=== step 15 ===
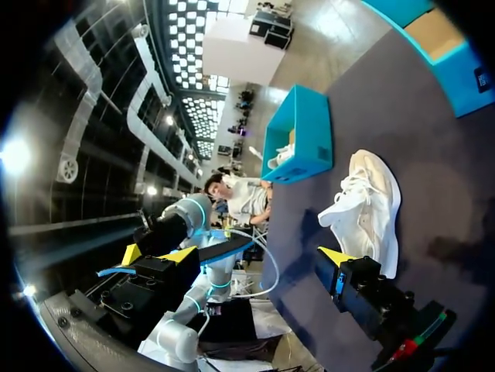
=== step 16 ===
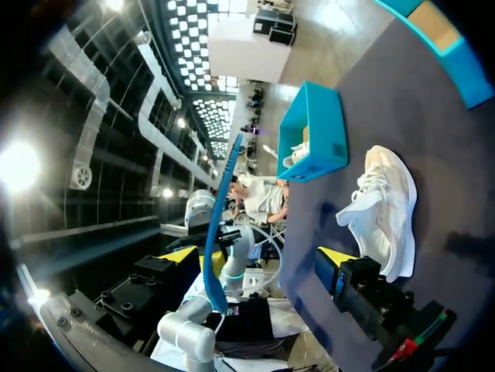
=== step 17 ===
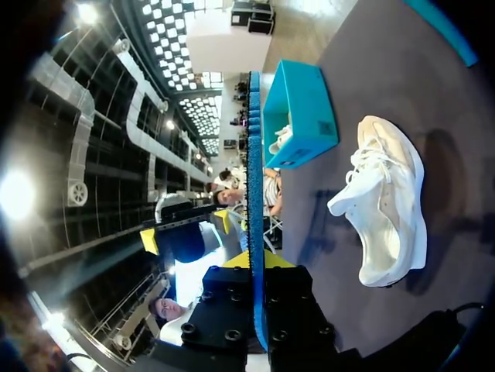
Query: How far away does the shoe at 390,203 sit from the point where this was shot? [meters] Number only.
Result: 0.15
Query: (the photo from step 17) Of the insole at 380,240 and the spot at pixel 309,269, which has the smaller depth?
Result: insole at 380,240
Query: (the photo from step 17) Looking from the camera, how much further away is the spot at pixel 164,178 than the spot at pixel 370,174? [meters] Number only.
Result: 6.55
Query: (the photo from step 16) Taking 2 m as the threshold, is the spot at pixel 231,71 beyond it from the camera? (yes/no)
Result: yes
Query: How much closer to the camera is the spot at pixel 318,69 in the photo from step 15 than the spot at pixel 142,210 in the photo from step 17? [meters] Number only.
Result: 3.47
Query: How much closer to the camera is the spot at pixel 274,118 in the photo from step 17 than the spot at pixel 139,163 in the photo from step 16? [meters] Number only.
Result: 4.11
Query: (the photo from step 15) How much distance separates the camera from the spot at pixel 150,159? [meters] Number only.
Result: 5.88
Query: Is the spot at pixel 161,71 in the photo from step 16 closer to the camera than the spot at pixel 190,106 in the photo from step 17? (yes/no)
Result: yes
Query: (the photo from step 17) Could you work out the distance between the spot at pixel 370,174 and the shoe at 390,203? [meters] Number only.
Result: 0.05
